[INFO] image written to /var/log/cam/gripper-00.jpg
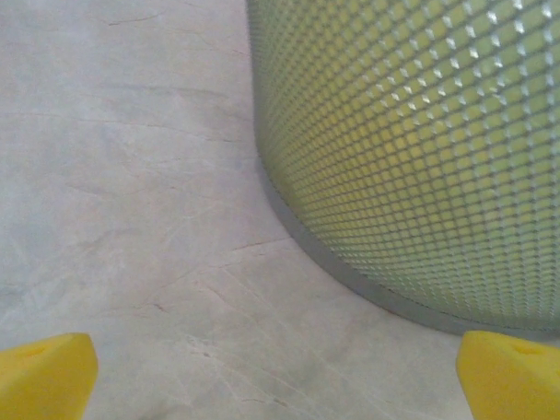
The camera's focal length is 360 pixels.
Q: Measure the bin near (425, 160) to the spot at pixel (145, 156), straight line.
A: about 15.2 cm
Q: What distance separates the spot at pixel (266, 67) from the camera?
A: about 12.3 cm
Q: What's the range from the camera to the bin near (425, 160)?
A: about 8.7 cm
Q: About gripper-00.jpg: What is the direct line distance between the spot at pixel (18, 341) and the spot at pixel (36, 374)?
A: about 8.3 cm
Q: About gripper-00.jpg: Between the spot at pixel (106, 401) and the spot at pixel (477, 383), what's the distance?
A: about 11.8 cm
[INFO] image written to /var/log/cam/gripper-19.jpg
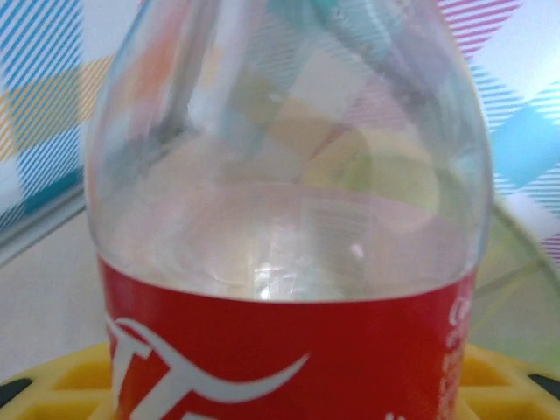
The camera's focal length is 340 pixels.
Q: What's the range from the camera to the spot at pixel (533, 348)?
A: about 31.0 cm
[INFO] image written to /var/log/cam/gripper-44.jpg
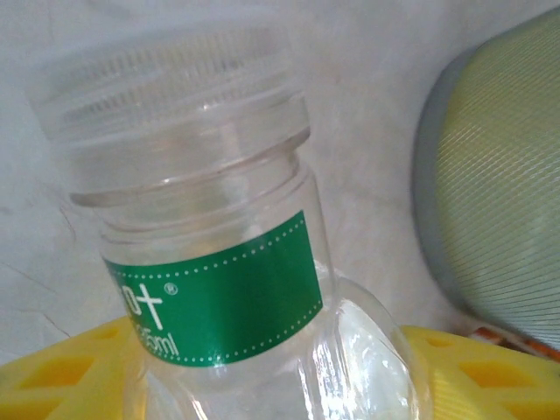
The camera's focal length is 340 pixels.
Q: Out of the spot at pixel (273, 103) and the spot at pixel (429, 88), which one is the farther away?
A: the spot at pixel (429, 88)
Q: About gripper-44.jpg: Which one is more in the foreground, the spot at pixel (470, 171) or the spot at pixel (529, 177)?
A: the spot at pixel (529, 177)
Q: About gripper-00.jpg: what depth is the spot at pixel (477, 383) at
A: about 8.5 cm
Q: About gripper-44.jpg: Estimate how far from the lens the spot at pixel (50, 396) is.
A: about 5.7 cm
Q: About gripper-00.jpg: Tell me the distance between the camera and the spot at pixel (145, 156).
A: about 19.3 cm
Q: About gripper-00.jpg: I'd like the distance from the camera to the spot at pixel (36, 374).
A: about 7.0 cm
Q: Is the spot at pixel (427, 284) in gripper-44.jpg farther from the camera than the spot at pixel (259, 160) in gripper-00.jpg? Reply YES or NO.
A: YES
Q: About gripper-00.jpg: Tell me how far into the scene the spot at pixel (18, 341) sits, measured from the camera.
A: about 13.3 cm
